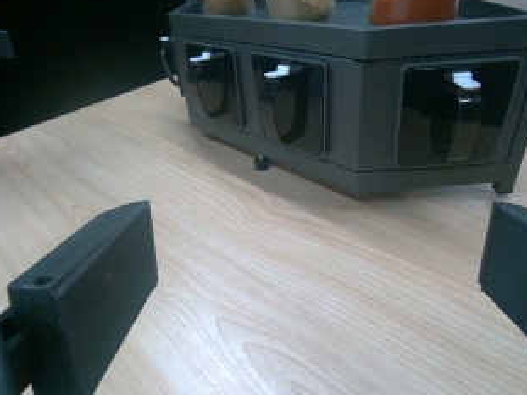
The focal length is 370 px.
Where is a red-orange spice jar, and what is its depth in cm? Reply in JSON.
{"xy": [402, 5], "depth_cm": 27.3}
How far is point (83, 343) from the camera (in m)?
0.067
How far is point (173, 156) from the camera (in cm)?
45.9
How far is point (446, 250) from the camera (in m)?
0.287
